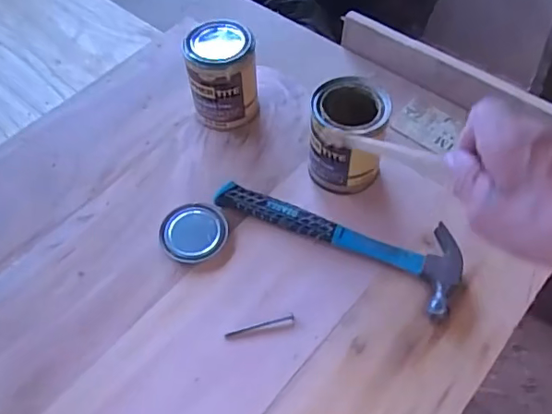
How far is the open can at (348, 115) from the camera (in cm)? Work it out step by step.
Edges: (349, 75), (349, 193)
Physical size: about 13.5 cm
Size in the image = 193 - 75 = 118 px
Focal length: about 520 px
Depth = focal length * physical size / size in the image = 520 * 13.5 / 118 = 59.5 cm
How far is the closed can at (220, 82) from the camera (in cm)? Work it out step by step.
Edges: (214, 20), (233, 128)
Physical size: about 13.7 cm
Size in the image = sqrt((233 - 214)^2 + (128 - 20)^2) = 110 px
Depth = focal length * physical size / size in the image = 520 * 13.7 / 110 = 64.8 cm
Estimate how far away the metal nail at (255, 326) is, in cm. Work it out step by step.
Edges: (225, 338), (294, 316)
Physical size: about 7.3 cm
Size in the image = sqrt((294 - 225)^2 + (338 - 316)^2) = 72 px
Depth = focal length * physical size / size in the image = 520 * 7.3 / 72 = 52.7 cm
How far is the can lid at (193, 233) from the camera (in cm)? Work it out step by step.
Edges: (158, 233), (228, 233)
Physical size: about 7.9 cm
Size in the image = 228 - 158 = 70 px
Depth = focal length * physical size / size in the image = 520 * 7.9 / 70 = 58.7 cm
